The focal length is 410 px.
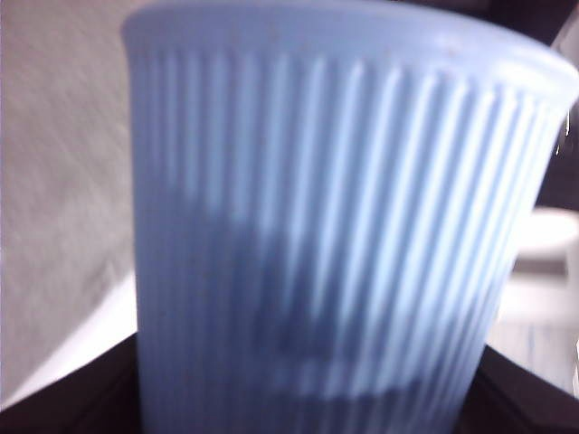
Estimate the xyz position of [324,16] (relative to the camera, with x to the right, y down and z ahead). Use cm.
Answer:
(0.3, -2.3, 4.8)

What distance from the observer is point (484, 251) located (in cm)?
6.3

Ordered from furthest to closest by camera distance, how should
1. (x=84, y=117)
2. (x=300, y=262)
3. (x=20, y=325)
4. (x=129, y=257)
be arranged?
(x=129, y=257), (x=84, y=117), (x=20, y=325), (x=300, y=262)

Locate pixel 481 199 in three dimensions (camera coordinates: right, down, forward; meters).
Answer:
(0.026, -0.002, 0.059)

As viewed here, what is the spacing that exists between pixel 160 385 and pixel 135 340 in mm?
29

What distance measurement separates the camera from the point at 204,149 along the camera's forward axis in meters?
0.055

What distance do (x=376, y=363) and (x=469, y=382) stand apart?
2.8 centimetres

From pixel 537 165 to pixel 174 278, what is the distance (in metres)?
0.059

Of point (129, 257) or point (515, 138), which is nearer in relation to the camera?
point (515, 138)

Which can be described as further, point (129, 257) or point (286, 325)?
point (129, 257)

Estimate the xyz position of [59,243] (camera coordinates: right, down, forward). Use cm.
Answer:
(-11.7, 1.3, 19.9)

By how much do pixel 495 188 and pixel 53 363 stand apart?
0.702 ft

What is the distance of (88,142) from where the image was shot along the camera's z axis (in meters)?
0.213

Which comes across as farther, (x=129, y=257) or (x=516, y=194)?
(x=129, y=257)

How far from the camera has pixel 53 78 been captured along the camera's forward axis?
0.646 ft

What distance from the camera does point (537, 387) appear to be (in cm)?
8.0

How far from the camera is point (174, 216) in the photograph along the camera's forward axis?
6.1 cm

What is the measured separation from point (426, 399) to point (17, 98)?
202 millimetres

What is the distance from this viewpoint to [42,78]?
0.630ft

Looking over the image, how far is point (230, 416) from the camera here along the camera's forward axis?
0.216 feet

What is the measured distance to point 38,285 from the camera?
19.0cm

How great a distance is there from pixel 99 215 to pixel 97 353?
0.072 meters

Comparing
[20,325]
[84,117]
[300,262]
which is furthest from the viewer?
[84,117]
